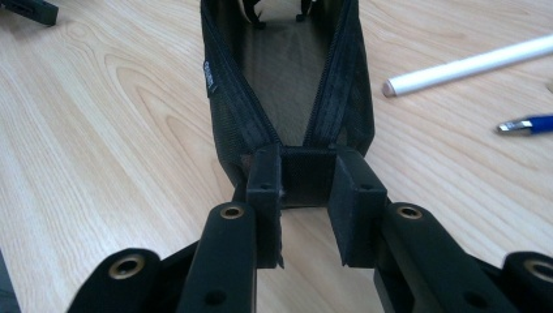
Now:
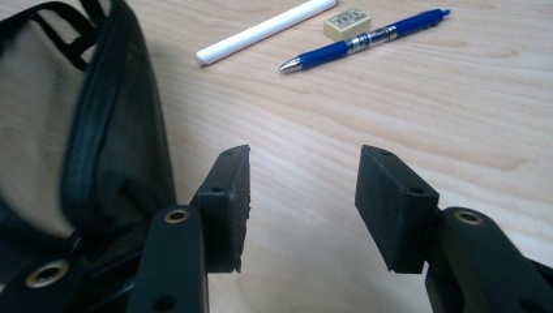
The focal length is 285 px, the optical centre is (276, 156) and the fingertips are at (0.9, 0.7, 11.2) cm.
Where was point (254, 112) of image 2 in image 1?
[466, 178]
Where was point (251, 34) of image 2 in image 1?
[452, 70]
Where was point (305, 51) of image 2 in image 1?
[533, 112]
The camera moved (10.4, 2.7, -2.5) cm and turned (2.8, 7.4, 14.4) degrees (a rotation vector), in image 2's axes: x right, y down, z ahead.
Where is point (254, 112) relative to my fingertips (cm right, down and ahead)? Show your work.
In image 1: (466, 178)
Lens distortion: small
Without the rotation = (466, 178) rotated by (-2.8, -7.4, -14.4) degrees = (418, 150)
Parallax in x = 418 - 254 = 164 px
Pixels from centre = 418 - 276 = 142 px
Depth = (focal length * move right - pixels from centre * move ahead) / parallax = (285 * 10.4 - 142 * (-2.5)) / 164 = (2964 - (-355)) / 164 = 3319 / 164 = 20.2 cm
Right of the camera = (x - centre x) * depth / focal length = (254 - 276) * 20.2 / 285 = -1.6 cm
Down from the camera = (y - centre y) * depth / focal length = (112 - 156) * 20.2 / 285 = -3.1 cm
Offset = (right, down, depth) - fingertips = (-1.6, -3.1, 20.2) - (0.9, 0.7, 11.2) = (-2.5, -3.8, 9.0) cm
Between the fingers? no
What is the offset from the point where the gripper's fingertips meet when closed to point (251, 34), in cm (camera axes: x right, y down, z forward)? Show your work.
In image 1: (452, 70)
Lens distortion: small
Without the rotation = (452, 70) rotated by (-2.8, -7.4, -14.4) degrees = (380, 56)
Parallax in x = 380 - 251 = 129 px
Pixels from centre = 380 - 276 = 104 px
Depth = (focal length * move right - pixels from centre * move ahead) / parallax = (285 * 10.4 - 104 * (-2.5)) / 129 = (2964 - (-260)) / 129 = 3224 / 129 = 25.0 cm
Right of the camera = (x - centre x) * depth / focal length = (251 - 276) * 25.0 / 285 = -2.2 cm
Down from the camera = (y - centre y) * depth / focal length = (34 - 156) * 25.0 / 285 = -10.7 cm
Offset = (right, down, depth) - fingertips = (-2.2, -10.7, 25.0) - (0.9, 0.7, 11.2) = (-3.1, -11.4, 13.8) cm
Between the fingers? no
